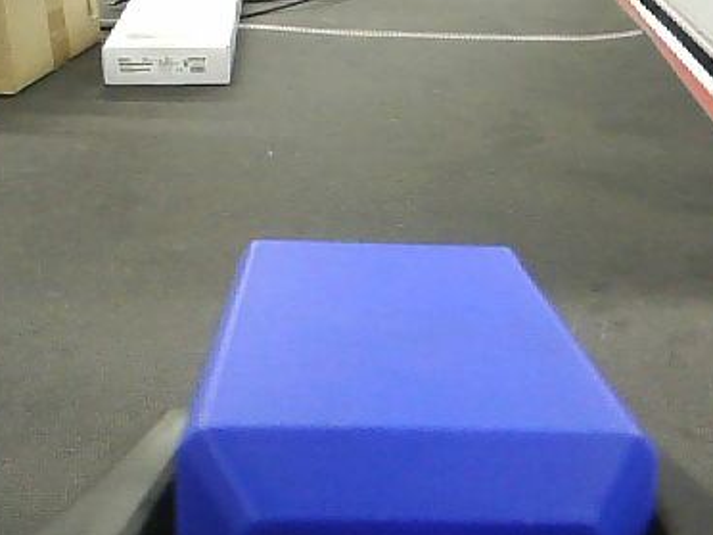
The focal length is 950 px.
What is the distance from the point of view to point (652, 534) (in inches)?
3.71

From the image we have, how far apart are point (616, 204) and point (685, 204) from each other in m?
0.059

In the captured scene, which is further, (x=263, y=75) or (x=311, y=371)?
(x=263, y=75)

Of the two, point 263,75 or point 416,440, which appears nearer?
point 416,440

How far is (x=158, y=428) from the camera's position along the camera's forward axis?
0.382 feet

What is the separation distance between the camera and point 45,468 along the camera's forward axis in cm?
50.3

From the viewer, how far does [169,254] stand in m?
0.718

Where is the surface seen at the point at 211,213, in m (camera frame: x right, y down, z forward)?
(-0.118, -0.044, 0.785)

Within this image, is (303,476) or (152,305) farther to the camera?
(152,305)

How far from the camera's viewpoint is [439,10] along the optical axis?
1.458 metres

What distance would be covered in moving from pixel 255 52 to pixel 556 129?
1.463ft

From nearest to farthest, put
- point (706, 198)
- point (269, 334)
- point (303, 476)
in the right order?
point (303, 476) < point (269, 334) < point (706, 198)

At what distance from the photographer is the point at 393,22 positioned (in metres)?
1.391

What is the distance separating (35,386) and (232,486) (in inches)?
20.15

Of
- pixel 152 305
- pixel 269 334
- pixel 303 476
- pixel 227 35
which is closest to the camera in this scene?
pixel 303 476

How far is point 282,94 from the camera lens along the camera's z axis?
3.499 feet

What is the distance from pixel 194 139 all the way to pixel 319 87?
0.212 metres

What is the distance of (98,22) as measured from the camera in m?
1.244

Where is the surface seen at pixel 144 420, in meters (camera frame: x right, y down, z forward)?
(-0.117, 0.085, 0.537)

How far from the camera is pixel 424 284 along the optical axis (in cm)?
13.9

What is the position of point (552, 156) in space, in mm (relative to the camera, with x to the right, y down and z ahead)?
(189, -107, 902)

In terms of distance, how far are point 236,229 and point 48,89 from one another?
0.437 meters

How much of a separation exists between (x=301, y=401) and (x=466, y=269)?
6.2 cm
